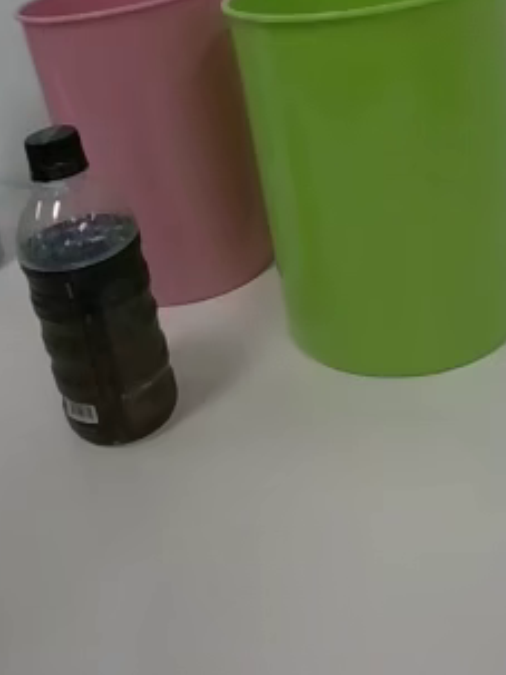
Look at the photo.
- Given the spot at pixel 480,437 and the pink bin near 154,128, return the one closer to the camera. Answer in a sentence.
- In the depth comparison of the spot at pixel 480,437 and the pink bin near 154,128, the closer one is the spot at pixel 480,437.
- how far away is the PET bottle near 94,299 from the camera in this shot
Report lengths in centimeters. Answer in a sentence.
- Along the camera's viewing axis, the PET bottle near 94,299 is 46.3 centimeters out.
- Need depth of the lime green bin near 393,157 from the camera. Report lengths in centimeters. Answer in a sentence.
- Looking through the camera, the lime green bin near 393,157 is about 45.6 centimeters away.
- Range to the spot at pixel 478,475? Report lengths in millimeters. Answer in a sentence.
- In this image, the depth of the spot at pixel 478,475 is roughly 454 millimeters.
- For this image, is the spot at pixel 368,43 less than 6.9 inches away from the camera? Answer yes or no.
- No.
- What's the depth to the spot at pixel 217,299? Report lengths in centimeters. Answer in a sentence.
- From where the picture was taken, the spot at pixel 217,299 is about 64.9 centimeters away.
